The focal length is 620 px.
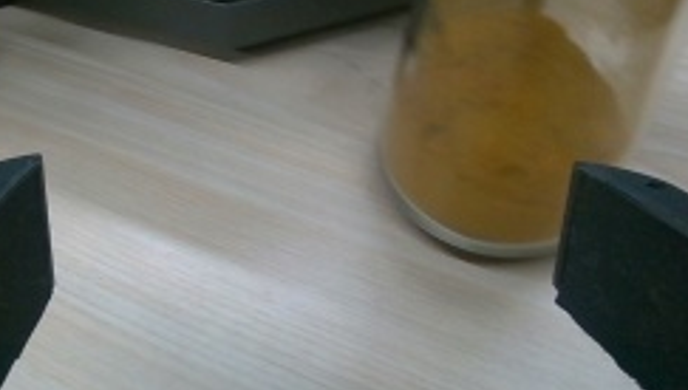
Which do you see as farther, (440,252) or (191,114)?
(191,114)

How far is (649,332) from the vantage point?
0.280ft

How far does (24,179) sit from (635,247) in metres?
0.081

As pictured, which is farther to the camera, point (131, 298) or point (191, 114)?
point (191, 114)

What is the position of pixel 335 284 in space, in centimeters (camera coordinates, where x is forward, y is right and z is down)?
(16.8, -0.3, 2.4)

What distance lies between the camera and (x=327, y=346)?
157mm

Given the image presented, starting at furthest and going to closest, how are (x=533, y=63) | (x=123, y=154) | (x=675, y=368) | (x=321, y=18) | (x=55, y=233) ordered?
(x=321, y=18), (x=123, y=154), (x=55, y=233), (x=533, y=63), (x=675, y=368)

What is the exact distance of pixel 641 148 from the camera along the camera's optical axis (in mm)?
210

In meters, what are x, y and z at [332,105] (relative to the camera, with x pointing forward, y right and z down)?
(0.214, -0.004, -0.031)

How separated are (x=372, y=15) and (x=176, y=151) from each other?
102 millimetres

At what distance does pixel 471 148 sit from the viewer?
16.0 centimetres

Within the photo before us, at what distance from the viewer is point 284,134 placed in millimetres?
203

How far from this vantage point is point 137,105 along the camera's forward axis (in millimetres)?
208

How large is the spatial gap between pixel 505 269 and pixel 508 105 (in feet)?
0.158

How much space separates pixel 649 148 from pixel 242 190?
0.424ft

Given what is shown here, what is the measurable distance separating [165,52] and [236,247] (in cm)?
9.6

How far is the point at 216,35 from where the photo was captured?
215mm

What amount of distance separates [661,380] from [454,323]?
8.1cm

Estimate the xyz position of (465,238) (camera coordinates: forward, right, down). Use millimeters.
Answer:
(175, 32, 11)

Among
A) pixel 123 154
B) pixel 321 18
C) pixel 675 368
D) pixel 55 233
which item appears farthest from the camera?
pixel 321 18

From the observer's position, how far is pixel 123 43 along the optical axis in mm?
230

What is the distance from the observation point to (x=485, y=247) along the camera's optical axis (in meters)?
0.175
